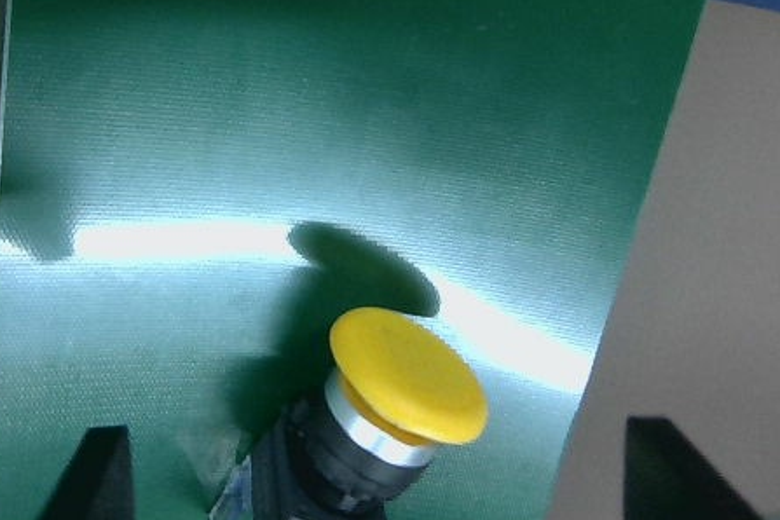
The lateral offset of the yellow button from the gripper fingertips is 0.7 centimetres right.
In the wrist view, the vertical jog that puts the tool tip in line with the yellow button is 1.1 centimetres up.
